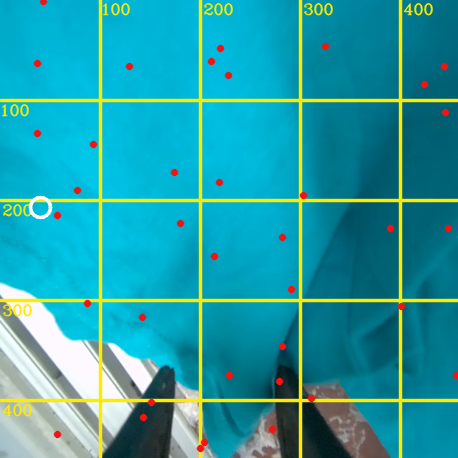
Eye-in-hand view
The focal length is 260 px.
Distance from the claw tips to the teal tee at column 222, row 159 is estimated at 7.2 cm.
